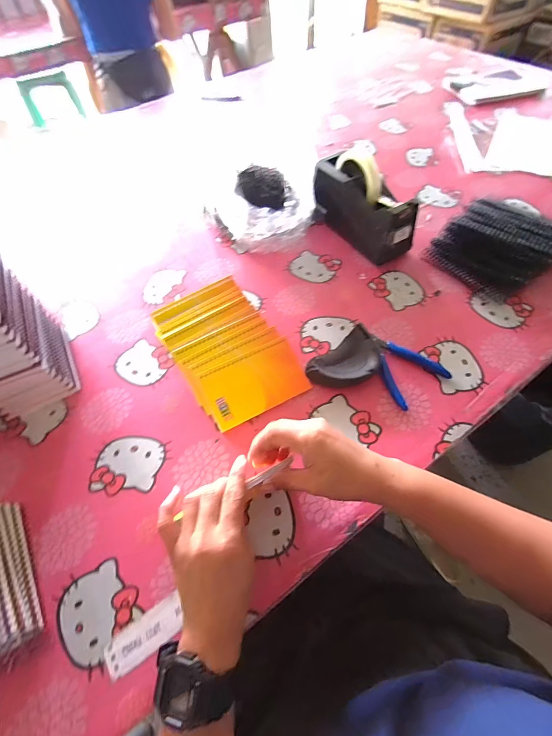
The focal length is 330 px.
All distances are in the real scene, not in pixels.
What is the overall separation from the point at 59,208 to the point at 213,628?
0.79 m

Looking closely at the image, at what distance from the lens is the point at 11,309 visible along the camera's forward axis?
36.9cm

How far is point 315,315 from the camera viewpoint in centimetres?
50.8

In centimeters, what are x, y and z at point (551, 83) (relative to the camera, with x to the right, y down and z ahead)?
(72.4, -74.7, 85.6)

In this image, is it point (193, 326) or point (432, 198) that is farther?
point (432, 198)

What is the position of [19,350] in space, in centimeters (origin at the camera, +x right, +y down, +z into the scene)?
(-29.1, -2.0, 36.8)

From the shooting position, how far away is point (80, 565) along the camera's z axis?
0.34 m

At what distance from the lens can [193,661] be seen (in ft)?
0.79

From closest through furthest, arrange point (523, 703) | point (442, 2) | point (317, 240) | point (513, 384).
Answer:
1. point (523, 703)
2. point (513, 384)
3. point (317, 240)
4. point (442, 2)

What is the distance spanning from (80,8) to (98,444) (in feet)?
5.49

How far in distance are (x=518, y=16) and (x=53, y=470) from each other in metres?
2.70

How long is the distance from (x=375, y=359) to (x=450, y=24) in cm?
230.2

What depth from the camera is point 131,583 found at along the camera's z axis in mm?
335

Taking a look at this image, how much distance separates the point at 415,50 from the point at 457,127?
0.60 meters

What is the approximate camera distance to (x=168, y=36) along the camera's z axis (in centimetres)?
134.0

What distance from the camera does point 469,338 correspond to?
0.47 meters

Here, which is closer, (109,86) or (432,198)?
(432,198)

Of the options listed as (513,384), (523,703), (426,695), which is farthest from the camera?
(513,384)

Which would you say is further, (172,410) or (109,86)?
(109,86)

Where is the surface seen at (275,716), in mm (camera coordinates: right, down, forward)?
(-1, 355, 332)

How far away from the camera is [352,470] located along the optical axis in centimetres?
27.6

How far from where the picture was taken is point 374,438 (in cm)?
40.2

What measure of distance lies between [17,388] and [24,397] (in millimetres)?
16
